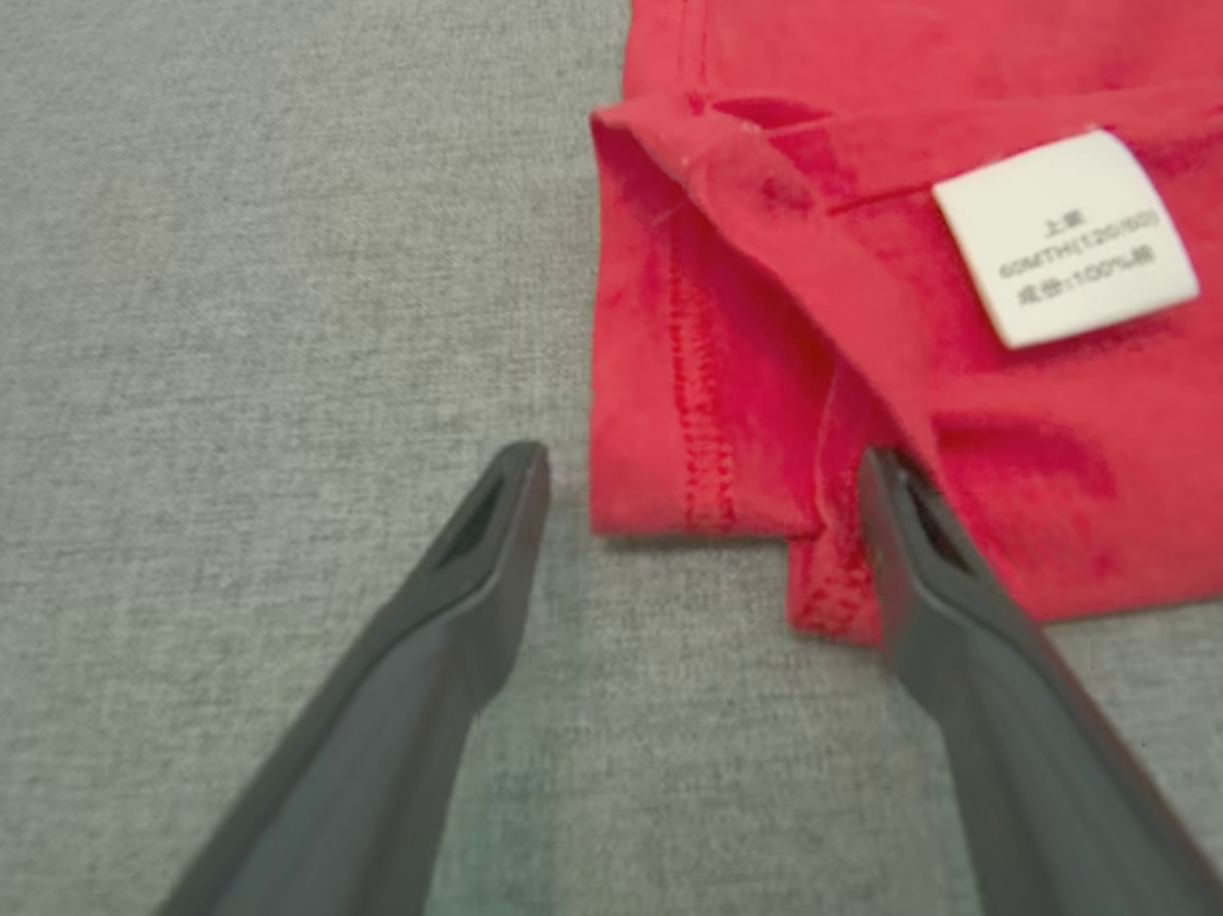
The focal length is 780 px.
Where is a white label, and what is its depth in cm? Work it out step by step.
Pixel: (1054, 216)
Opposite edges: (971, 275), (1163, 205)
Size in pixels = sqrt((1163 - 971)**2 + (275 - 205)**2) = 204 px
Actual size ~ 2.6 cm
Depth = focal length * actual size / size in pixels = 780 * 2.6 / 204 = 9.9 cm
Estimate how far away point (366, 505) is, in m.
0.11
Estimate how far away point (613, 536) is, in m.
0.11
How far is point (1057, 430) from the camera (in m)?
0.10
